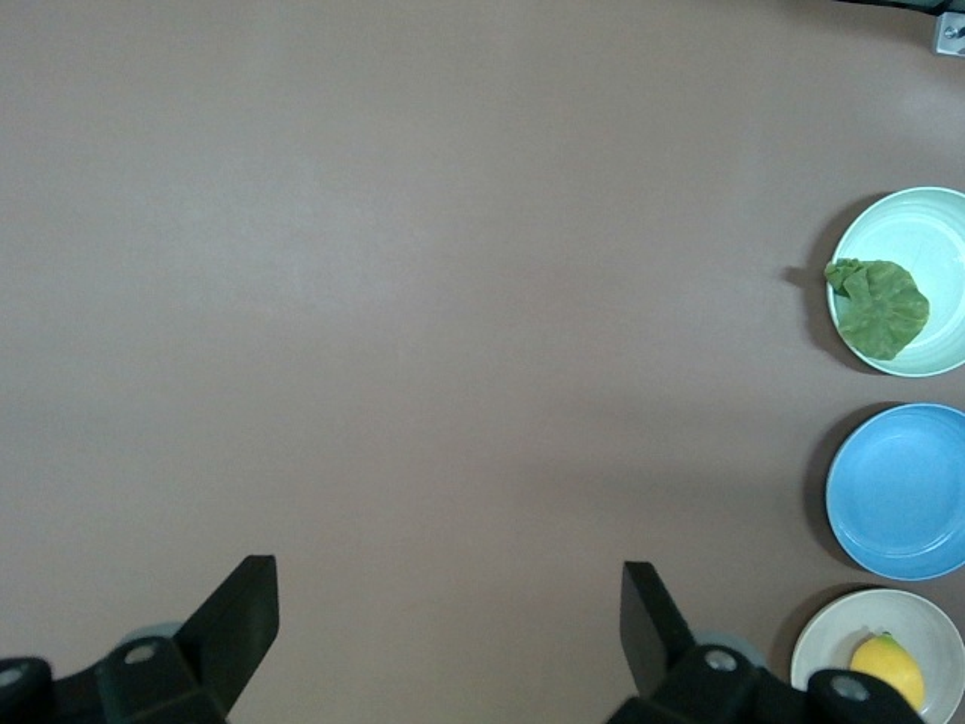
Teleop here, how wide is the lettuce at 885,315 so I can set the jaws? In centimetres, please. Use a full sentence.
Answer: The physical width of the lettuce at 885,315 comes out to 9.2 centimetres.
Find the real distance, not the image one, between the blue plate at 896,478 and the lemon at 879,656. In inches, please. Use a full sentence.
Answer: Measured point to point, the blue plate at 896,478 and the lemon at 879,656 are 7.7 inches apart.
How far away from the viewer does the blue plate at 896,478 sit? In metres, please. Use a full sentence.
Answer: The blue plate at 896,478 lies at roughly 0.644 metres from the camera.
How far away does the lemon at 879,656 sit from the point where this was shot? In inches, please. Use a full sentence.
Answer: From where the picture was taken, the lemon at 879,656 is about 25.2 inches away.
